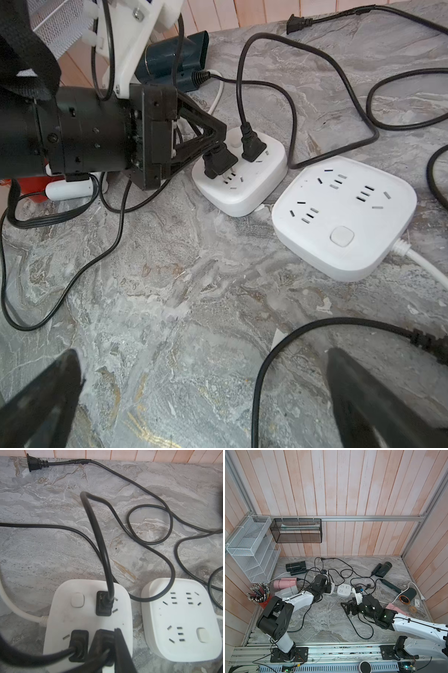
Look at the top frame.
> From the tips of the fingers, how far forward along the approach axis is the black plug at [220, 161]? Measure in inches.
around 8 in
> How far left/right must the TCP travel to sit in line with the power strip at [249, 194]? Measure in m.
right by 0.05 m
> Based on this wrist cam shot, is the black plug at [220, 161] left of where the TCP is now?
no
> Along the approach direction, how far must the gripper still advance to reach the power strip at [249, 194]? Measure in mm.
around 194 mm
